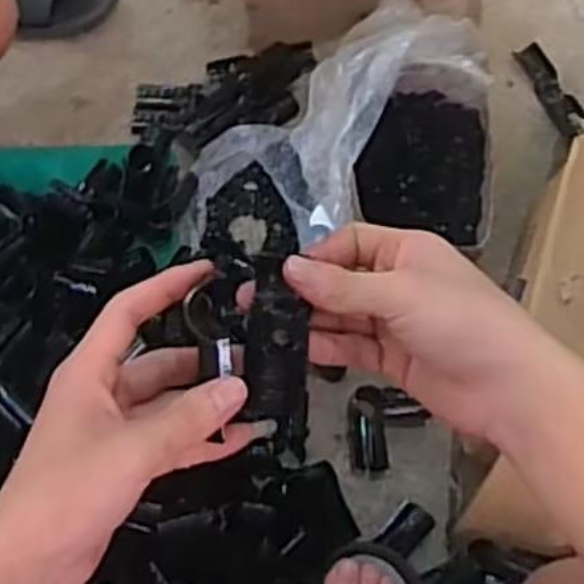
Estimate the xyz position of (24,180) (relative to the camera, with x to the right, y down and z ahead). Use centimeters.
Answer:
(-29.6, -12.4, 98.3)

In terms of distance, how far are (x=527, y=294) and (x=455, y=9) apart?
1.397ft

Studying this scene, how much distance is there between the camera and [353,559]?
828 mm

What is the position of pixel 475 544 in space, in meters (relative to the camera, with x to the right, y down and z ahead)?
(0.169, 0.234, 0.861)

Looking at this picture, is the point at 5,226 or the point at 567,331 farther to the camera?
the point at 5,226

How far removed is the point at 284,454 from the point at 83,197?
1.099 ft

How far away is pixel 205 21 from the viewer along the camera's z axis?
107.7 cm

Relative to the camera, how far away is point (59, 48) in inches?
41.14

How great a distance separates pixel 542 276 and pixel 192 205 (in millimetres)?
366

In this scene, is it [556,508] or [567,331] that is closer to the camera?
[556,508]

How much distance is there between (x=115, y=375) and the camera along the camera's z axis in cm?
44.0

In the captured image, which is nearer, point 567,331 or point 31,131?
point 567,331

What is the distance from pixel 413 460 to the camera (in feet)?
3.009

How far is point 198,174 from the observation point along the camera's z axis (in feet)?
3.214

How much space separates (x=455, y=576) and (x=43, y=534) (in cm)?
56.5

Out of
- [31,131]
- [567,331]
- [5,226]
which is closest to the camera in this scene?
[567,331]

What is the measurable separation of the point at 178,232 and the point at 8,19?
1.083ft

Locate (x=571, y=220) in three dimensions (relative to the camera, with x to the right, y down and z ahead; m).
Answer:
(0.259, -0.067, 0.874)

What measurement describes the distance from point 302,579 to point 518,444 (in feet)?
1.565

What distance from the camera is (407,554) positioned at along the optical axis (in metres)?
0.890

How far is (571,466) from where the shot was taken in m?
0.428

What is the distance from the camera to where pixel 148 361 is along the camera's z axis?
0.455m

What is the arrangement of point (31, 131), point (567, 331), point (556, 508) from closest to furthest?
point (556, 508)
point (567, 331)
point (31, 131)
